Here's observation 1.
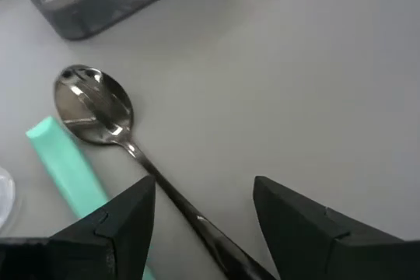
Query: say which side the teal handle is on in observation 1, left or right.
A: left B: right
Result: A
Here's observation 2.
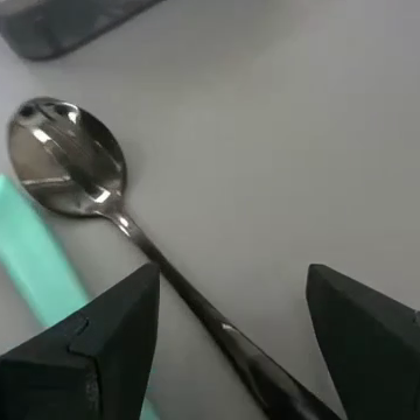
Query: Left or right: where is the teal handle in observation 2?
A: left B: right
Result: A
